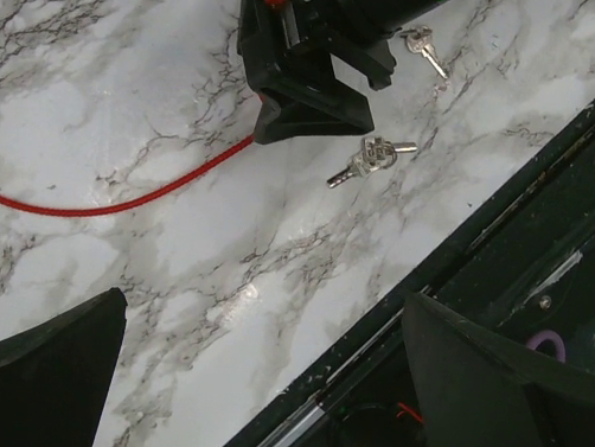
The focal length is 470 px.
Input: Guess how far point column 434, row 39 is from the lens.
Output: Depth: 34.0 cm.
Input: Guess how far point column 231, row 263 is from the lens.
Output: Depth: 35.4 cm.
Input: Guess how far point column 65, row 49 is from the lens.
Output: Depth: 30.8 cm.
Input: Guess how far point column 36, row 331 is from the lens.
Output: Depth: 10.4 cm.
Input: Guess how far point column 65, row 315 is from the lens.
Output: Depth: 11.7 cm.
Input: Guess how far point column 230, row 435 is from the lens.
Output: Depth: 38.4 cm.
